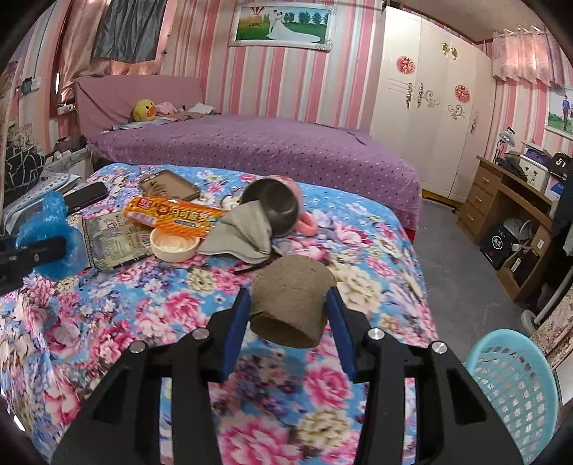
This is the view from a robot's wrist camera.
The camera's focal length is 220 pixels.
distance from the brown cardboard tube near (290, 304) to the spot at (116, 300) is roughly 17.7 cm
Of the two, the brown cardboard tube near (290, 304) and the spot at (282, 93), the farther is the spot at (282, 93).
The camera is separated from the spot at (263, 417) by 11.0 cm.
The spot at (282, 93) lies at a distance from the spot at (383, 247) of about 277.2 cm.
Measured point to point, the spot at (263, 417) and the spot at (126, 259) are 21.0 cm apart.
